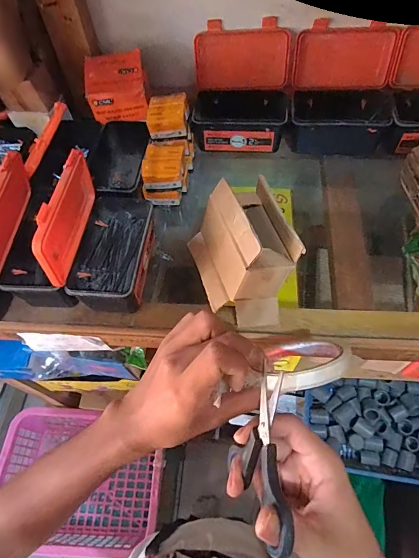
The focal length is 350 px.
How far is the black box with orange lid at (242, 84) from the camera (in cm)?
54.0
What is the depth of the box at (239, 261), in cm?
41.2
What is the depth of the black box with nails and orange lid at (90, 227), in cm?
40.6
